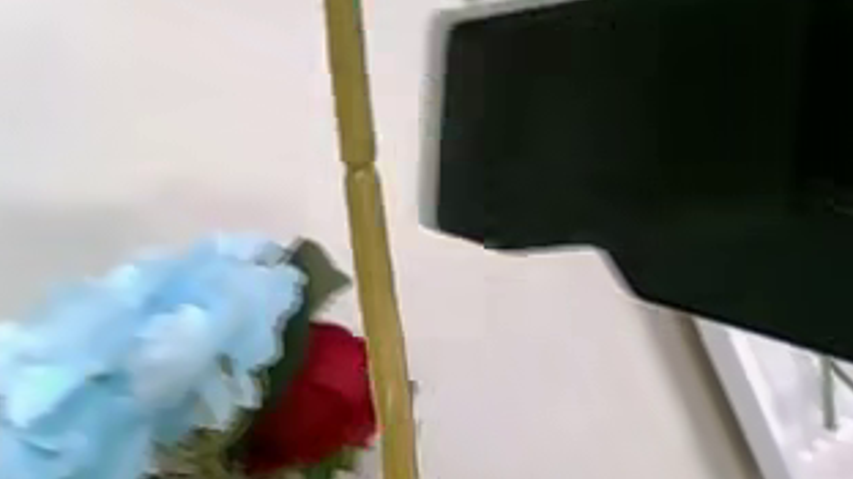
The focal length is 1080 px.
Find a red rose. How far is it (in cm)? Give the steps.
Position in the image: (323, 398)
Edge pixels: (285, 393), (367, 442)
Size in the image = sqrt((367 - 285)**2 + (442 - 393)**2) = 96 px
True size ~ 4.3 cm
Distance from the camera = focal length * true size / size in the image = 1080 * 4.3 / 96 = 48.4 cm
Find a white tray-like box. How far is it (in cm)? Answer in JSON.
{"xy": [835, 436], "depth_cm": 80.3}
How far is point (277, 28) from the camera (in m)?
0.625
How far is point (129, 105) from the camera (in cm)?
53.8
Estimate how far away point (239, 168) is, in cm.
56.7
